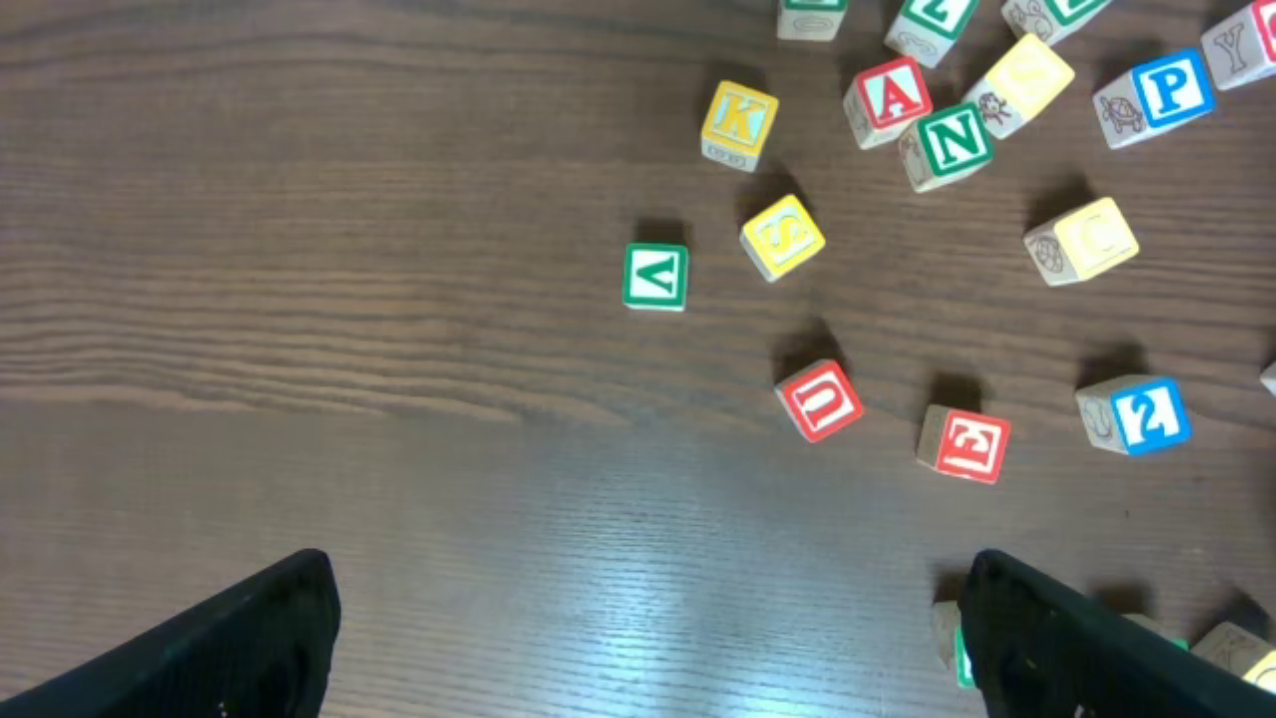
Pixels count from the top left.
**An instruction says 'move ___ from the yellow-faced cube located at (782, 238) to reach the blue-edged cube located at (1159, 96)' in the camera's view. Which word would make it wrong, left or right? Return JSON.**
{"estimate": "left"}

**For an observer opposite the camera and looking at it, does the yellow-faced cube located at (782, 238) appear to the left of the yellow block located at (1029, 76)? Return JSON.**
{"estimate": "no"}

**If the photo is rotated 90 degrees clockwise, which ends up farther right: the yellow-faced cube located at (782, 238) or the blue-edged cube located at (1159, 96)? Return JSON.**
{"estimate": "the blue-edged cube"}

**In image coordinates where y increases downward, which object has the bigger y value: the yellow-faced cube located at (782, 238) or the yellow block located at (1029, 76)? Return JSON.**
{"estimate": "the yellow-faced cube"}

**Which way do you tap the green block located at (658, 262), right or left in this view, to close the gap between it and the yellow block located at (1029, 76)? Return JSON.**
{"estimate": "right"}

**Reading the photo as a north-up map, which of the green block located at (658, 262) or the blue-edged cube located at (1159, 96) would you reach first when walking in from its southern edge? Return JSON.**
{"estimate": "the green block"}

